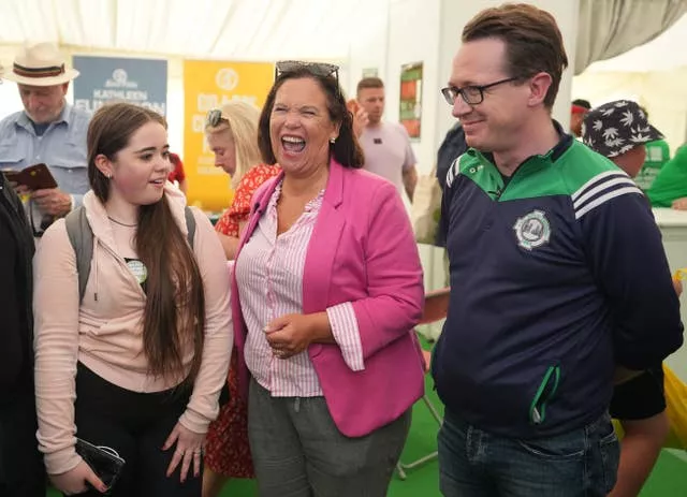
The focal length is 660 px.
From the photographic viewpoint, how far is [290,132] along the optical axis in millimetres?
1645

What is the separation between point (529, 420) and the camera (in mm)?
1331

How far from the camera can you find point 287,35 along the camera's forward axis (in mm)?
7977

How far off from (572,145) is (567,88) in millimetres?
3697

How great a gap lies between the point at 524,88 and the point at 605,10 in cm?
459

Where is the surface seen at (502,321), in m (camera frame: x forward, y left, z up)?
(1.35, -0.32, -0.15)

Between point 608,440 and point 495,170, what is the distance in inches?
24.7

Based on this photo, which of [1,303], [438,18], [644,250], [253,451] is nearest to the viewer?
[644,250]

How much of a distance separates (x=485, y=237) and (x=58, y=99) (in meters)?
2.45

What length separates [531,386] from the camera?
4.33 feet

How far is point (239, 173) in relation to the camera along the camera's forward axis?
8.93ft

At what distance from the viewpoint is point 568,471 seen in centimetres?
135

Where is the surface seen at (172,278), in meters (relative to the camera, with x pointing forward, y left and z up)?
(1.64, 0.42, -0.07)

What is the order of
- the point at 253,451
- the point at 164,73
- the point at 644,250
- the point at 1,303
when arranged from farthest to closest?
1. the point at 164,73
2. the point at 253,451
3. the point at 1,303
4. the point at 644,250

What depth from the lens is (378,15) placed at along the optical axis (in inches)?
269

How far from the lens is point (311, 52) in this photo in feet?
29.1

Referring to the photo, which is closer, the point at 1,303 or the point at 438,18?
the point at 1,303

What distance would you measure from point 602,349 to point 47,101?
8.77ft

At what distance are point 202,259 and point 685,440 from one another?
171cm

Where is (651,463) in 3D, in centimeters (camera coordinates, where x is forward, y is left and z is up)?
(209, -97, -68)

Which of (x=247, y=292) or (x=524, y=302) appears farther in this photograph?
(x=247, y=292)

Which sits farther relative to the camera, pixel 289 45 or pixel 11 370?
pixel 289 45

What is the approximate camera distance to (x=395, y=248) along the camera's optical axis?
1618mm
